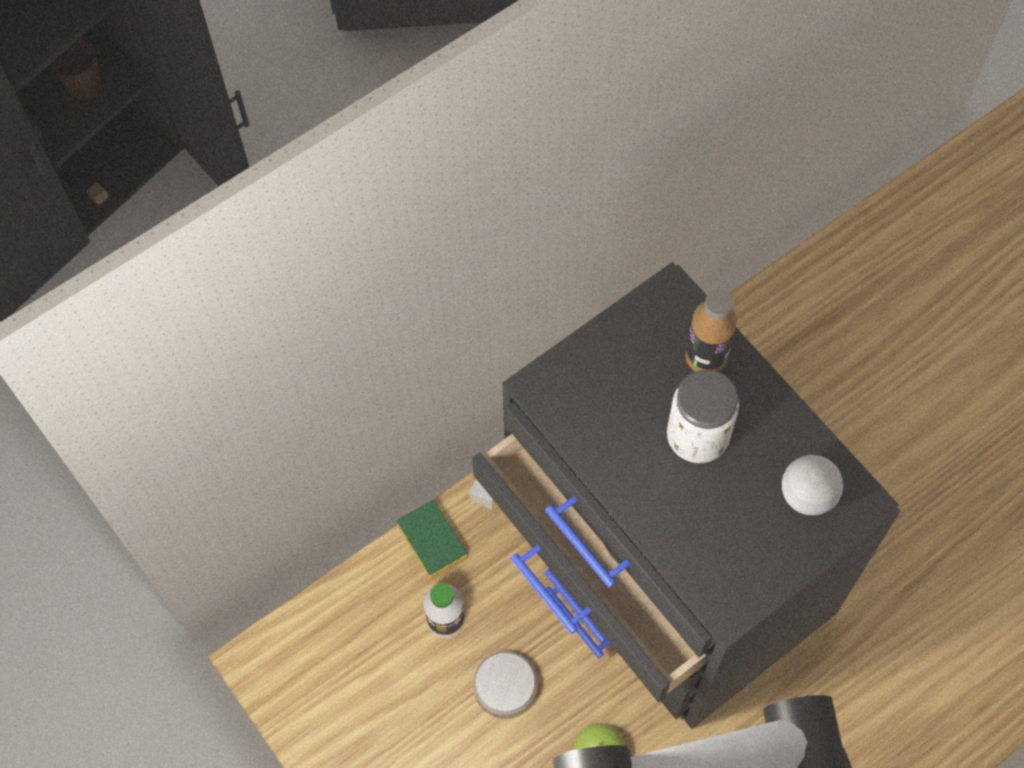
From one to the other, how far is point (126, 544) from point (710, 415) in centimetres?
106.9

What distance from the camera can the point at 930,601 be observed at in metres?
2.274

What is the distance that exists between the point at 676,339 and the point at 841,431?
508mm

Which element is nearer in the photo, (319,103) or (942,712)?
(942,712)

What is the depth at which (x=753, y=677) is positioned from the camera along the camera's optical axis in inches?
86.93

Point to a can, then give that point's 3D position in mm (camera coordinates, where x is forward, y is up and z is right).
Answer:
[505,684], at (2200, -396, -9)

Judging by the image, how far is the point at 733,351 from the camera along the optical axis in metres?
1.959

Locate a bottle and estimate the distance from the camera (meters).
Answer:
[444,610], 2.171 meters

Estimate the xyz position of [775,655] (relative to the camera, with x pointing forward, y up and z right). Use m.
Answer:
(2.177, -0.355, 0.344)

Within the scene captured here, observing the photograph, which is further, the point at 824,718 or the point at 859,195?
the point at 859,195

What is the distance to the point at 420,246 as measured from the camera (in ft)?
7.666

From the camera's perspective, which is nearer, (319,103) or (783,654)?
(783,654)

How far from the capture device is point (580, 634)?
2208mm

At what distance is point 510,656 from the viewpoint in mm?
2215

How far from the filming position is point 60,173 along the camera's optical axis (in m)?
3.298

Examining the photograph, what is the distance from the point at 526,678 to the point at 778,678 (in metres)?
0.340

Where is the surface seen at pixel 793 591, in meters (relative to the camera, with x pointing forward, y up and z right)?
(1.842, -0.229, 0.311)

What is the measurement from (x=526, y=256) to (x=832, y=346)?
0.498 metres

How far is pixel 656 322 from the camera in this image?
1.975m
